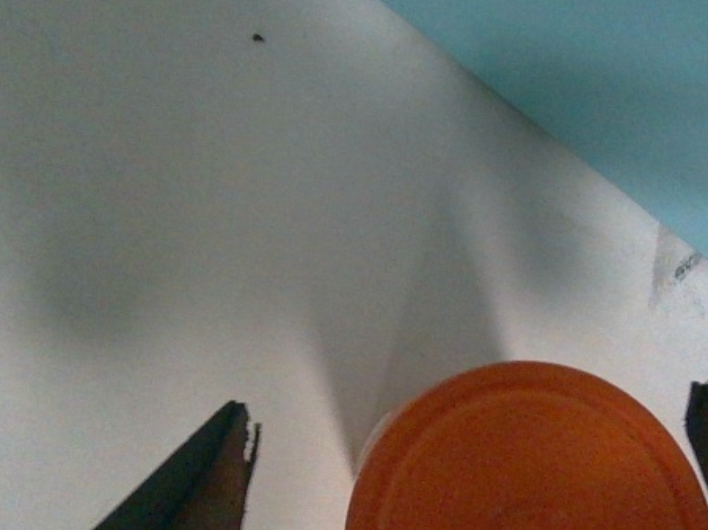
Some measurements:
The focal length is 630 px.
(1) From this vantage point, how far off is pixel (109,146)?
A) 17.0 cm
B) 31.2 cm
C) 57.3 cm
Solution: A
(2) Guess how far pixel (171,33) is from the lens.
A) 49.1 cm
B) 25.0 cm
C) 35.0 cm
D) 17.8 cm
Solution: D
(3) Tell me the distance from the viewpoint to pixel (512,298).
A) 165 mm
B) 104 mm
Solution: A
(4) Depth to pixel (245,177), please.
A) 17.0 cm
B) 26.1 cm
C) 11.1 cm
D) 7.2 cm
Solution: A
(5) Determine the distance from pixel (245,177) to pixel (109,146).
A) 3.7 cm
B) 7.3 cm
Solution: A
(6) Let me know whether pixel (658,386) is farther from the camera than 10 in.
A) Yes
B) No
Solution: B
